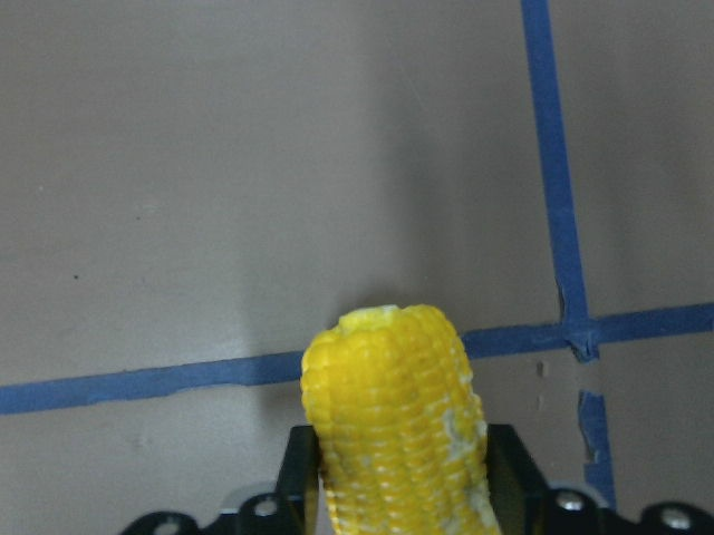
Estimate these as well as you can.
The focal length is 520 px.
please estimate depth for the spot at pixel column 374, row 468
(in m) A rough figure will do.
around 0.14 m
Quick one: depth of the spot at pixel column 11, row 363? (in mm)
around 185 mm
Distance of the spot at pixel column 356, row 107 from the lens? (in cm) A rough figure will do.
around 19 cm
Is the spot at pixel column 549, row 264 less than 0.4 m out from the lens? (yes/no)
yes
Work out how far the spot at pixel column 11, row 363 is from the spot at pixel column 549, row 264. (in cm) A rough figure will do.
around 20 cm
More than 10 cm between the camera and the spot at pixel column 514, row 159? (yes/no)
yes
